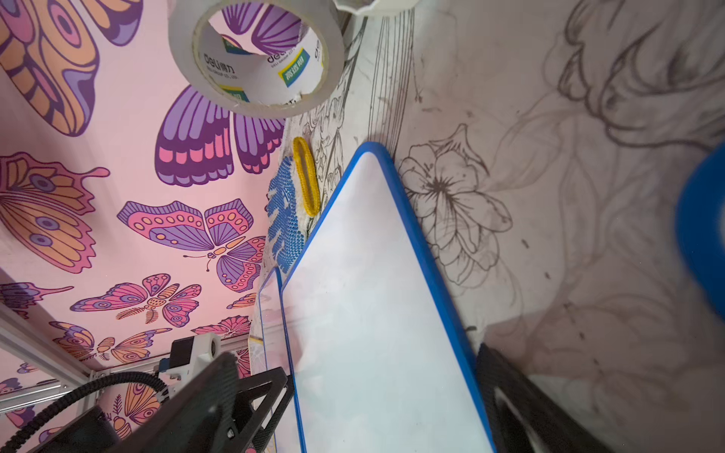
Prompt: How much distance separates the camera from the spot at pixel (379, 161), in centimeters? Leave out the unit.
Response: 14.6

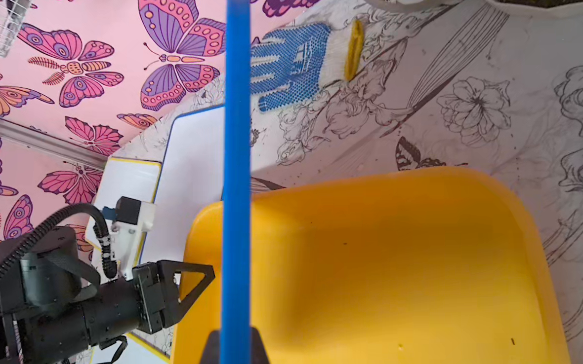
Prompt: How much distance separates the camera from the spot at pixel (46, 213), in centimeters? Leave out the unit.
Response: 75.9

